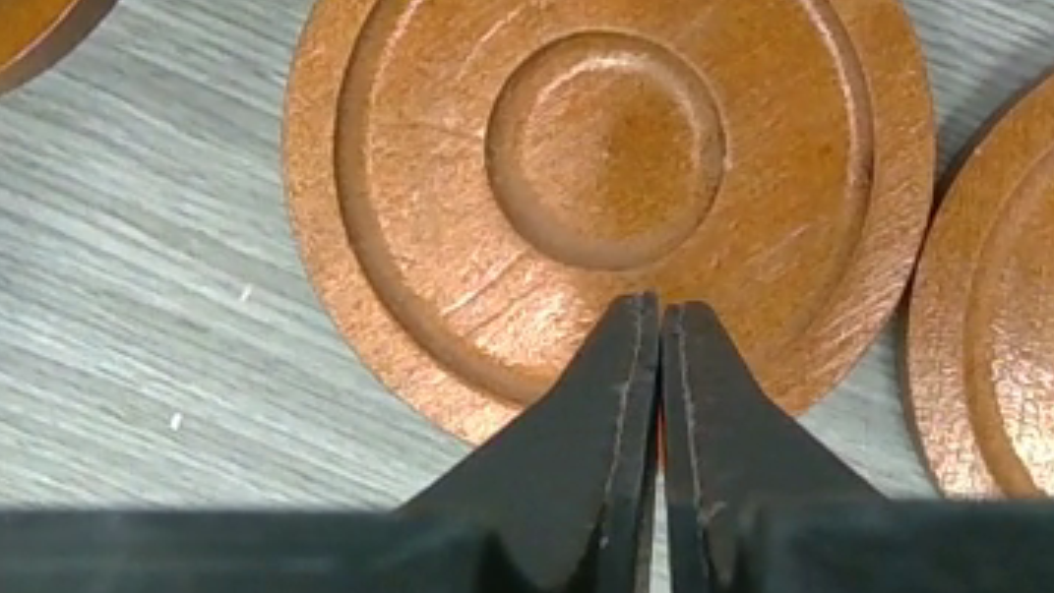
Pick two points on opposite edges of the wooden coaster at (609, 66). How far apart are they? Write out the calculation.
Actual span ≈ 10.7 cm
Edge pixels: (288, 157), (928, 92)
Span in pixels = √((928 − 288)² + (157 − 92)²) = 643 px
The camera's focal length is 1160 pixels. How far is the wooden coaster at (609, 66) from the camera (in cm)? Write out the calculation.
Depth = focal length × actual span ÷ span in pixels = 1160 × 10.7 ÷ 643 = 19.3 cm
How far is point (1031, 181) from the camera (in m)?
0.191
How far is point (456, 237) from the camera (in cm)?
19.8
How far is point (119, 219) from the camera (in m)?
0.208
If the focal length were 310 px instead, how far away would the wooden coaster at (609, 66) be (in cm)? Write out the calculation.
Depth = focal length × actual span ÷ span in pixels = 310 × 10.7 ÷ 643 = 5.2 cm
